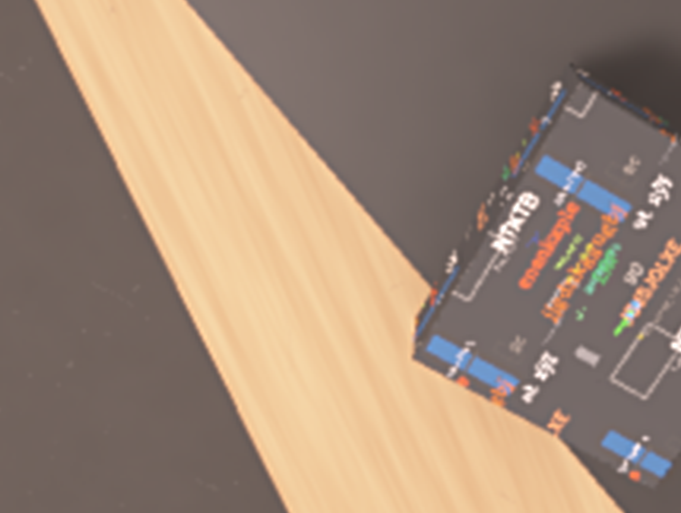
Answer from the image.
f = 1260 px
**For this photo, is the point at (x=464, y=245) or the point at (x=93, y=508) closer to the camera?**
The point at (x=464, y=245).

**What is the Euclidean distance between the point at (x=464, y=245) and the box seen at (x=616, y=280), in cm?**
About 5.3 centimeters.

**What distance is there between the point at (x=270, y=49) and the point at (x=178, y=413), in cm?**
About 104.9 centimeters.

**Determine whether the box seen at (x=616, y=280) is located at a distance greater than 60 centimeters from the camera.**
No.

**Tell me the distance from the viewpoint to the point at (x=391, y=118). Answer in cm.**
About 39.6 centimeters.

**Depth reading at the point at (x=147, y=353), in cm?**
About 138.6 centimeters.

